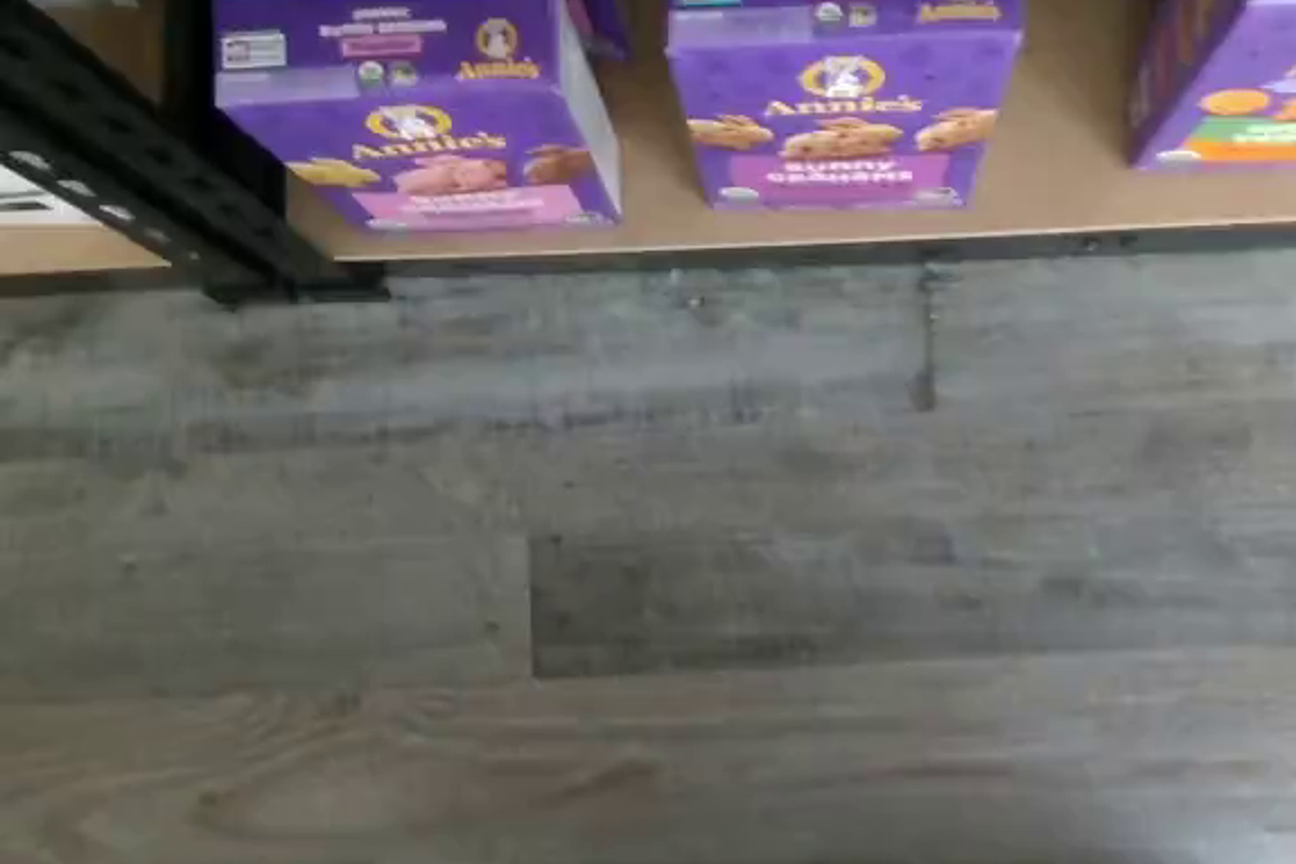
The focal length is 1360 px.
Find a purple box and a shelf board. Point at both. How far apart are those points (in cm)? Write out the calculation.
Purple box: at (841, 77), depth ≈ 56.3 cm
Shelf board: at (1055, 177), depth ≈ 72.5 cm
Gap across the image ≈ 12.5 cm
Depth gap = 72.5 − 56.3 = 16.2 cm
Total distance = √(gap across the image² + depth gap²) = √(12.5² + 16.2²) = 20.5 cm
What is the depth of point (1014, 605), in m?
0.771
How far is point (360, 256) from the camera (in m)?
0.742
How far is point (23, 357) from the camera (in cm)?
82.4
